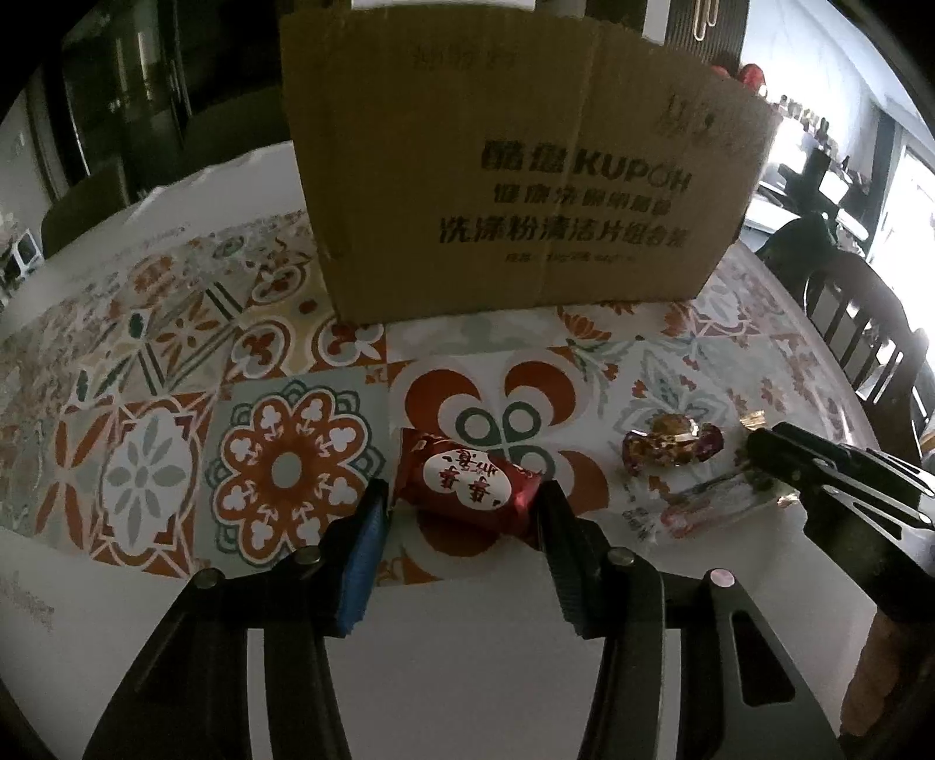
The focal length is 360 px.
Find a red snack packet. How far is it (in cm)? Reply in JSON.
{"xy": [449, 479], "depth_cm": 10.6}
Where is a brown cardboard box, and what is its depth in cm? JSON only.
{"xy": [485, 156], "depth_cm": 10.9}
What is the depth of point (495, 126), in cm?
9.8
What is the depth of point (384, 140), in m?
0.096
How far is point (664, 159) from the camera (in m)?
0.112
